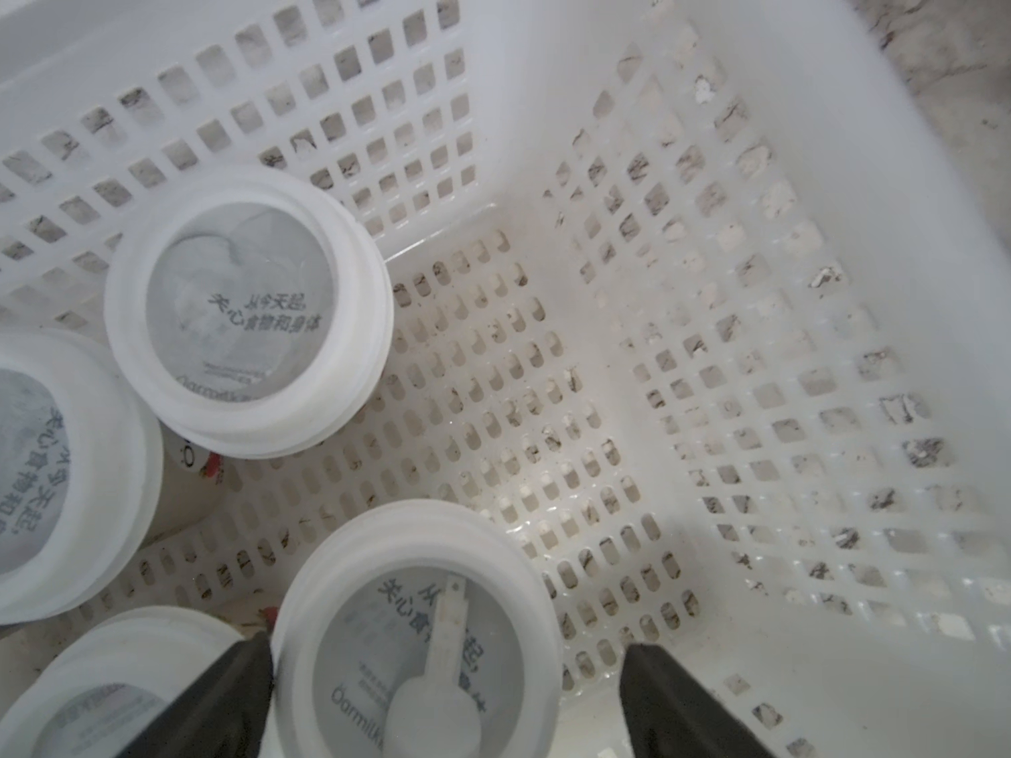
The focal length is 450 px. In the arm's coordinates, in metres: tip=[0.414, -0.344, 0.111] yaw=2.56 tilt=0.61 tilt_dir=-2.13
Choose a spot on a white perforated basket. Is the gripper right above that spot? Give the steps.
White perforated basket: pixel (730, 369)
Where the gripper would land: (448, 572)
Error right in the image ≈ 0.080 m
Error up in the image ≈ 0.064 m
Image right, in the arm's axes = (cos(yaw), sin(yaw)) = (cos(2.56), sin(2.56)) = (-0.836, 0.549)
Image up, in the arm's axes = (-sin(yaw), cos(yaw)) = (-0.549, -0.836)
Move = error right × image right + error up × image up = 0.080 × (-0.836, 0.549) + 0.064 × (-0.549, -0.836) = (-0.102, -0.010) m
New position = tip + move = (0.414, -0.344) + (-0.102, -0.010) = (0.312, -0.354) m
Length of the move = √((-0.102)² + (-0.010)²) = 0.102 m
Lined up (within 0.02 m)? 0.102 ≥ 0.02, so no
